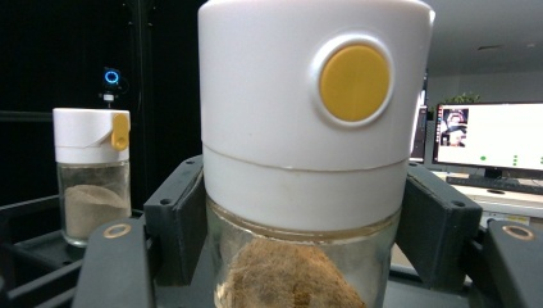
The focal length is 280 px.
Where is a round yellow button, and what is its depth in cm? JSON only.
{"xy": [355, 75], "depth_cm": 5.3}
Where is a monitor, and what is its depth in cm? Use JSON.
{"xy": [489, 132], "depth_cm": 147.3}
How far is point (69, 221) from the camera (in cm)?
22.1
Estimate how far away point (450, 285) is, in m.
0.075
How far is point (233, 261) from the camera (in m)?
0.072
